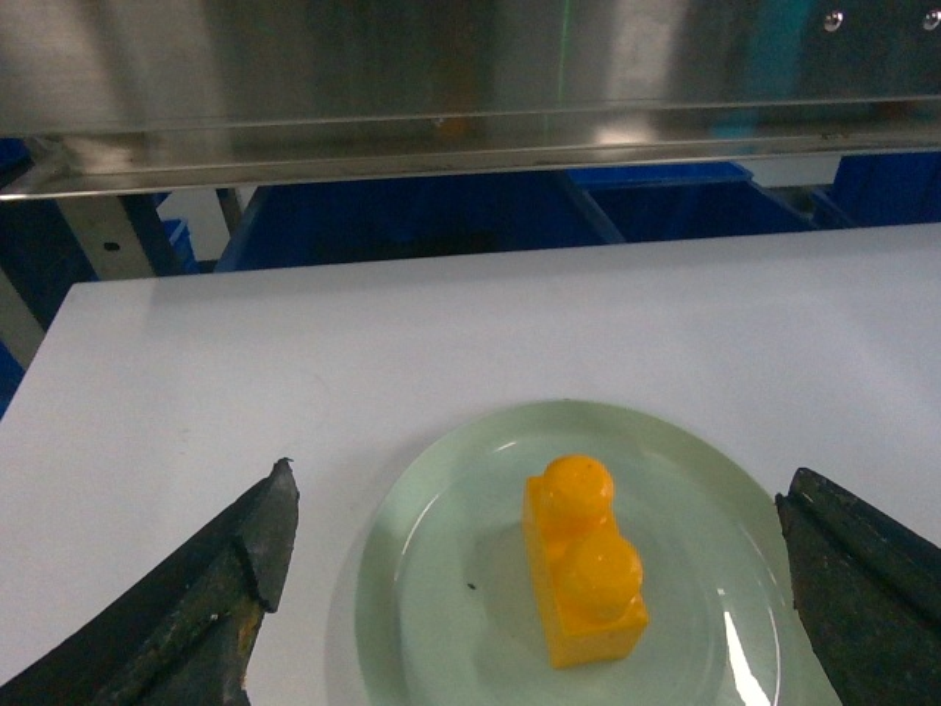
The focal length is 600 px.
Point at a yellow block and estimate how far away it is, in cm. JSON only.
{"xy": [584, 565], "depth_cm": 19.4}
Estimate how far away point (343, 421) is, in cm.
30.5
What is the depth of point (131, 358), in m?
0.338
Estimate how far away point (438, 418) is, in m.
0.307
